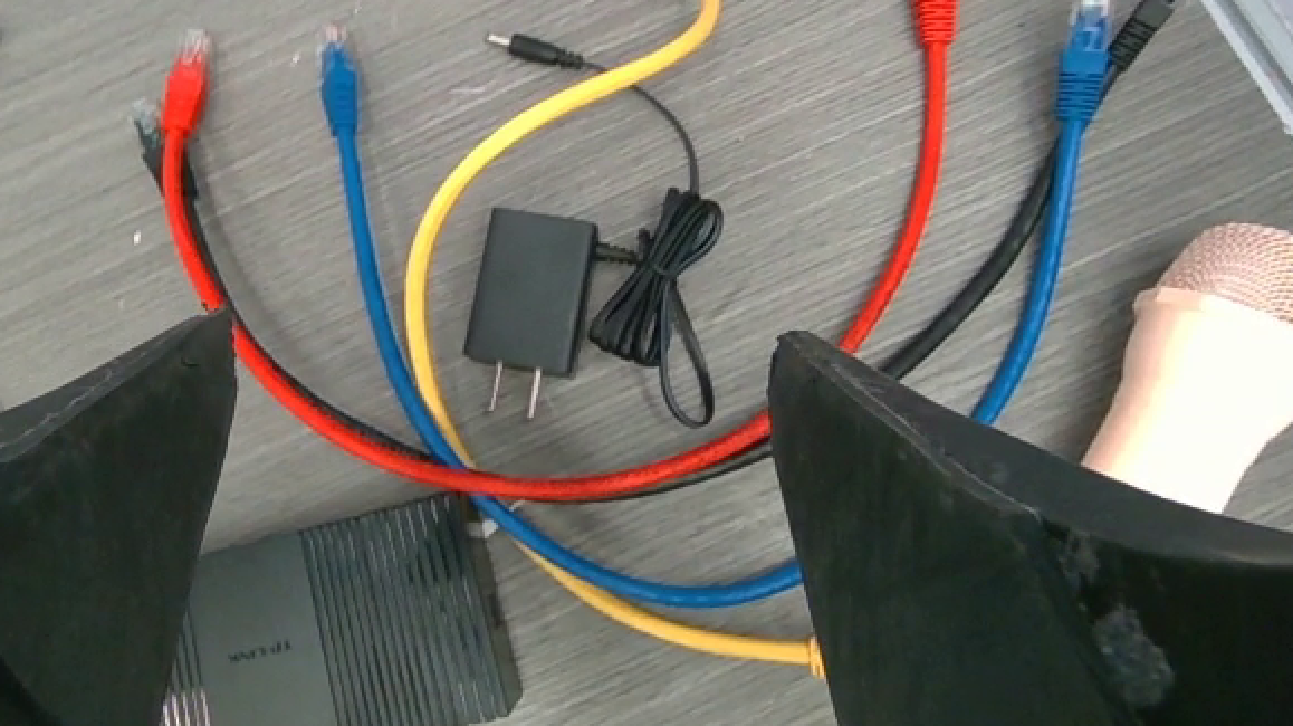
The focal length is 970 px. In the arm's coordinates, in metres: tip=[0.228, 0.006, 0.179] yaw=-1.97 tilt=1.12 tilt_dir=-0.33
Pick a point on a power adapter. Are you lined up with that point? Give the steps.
Power adapter: at (541, 246)
Going straight down, the gripper lands at: (572, 416)
Offset right in the picture ≈ -0.008 m
Offset up in the picture ≈ 0.052 m
Picture right, in the arm's axes = (cos(yaw), sin(yaw)) = (cos(-1.97), sin(-1.97)) = (-0.389, -0.921)
Picture up, in the arm's axes = (-sin(yaw), cos(yaw)) = (0.921, -0.389)
Move = offset right * picture right + offset up * picture up = -0.008 * (-0.389, -0.921) + 0.052 * (0.921, -0.389) = (0.051, -0.013) m
New position = tip + move = (0.228, 0.006) + (0.051, -0.013) = (0.279, -0.007) m
Length of the move = sqrt(0.051^2 + (-0.013)^2) = 0.053 m
Lined up (within 0.02 m)? 0.053 >= 0.02, so no
